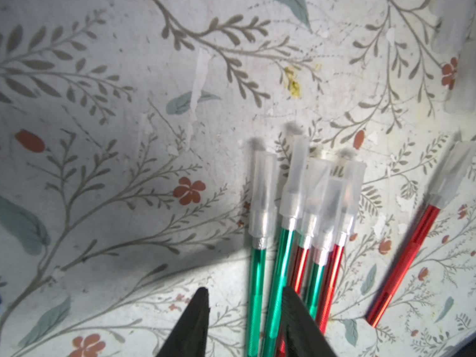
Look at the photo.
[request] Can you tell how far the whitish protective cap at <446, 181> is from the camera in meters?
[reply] 0.15 m
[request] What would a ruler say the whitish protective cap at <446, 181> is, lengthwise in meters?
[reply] 0.05 m
